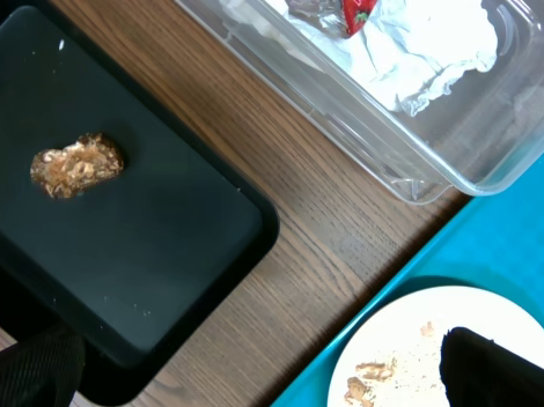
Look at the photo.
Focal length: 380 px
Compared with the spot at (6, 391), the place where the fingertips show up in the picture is higher.
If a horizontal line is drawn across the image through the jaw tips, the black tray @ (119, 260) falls above it.
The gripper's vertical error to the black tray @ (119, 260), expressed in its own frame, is 0.093 m down.
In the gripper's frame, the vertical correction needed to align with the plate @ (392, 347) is 0.156 m down.
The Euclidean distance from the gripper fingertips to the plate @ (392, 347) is 0.239 m.
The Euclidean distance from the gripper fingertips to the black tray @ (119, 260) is 0.228 m.
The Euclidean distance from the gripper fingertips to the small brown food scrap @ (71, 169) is 0.227 m.
